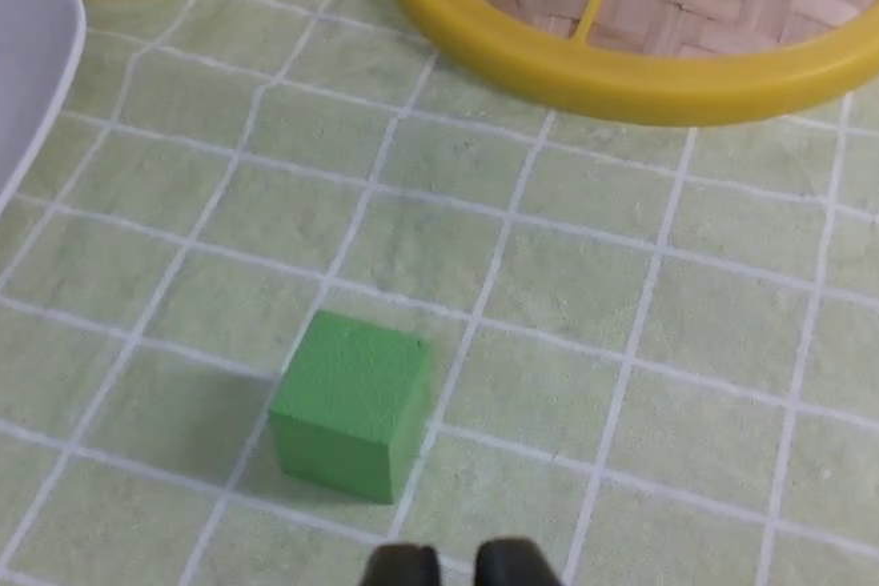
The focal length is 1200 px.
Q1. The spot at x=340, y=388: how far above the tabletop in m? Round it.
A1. The spot at x=340, y=388 is 0.04 m above the tabletop.

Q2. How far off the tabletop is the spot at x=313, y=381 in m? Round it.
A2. Relative to the tabletop, the height of the spot at x=313, y=381 is 0.04 m.

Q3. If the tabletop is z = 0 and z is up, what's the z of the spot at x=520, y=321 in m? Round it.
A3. Measured up from the tabletop, the spot at x=520, y=321 is at 0.00 m.

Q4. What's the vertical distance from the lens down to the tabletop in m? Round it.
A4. The camera is 0.30 m above the tabletop.

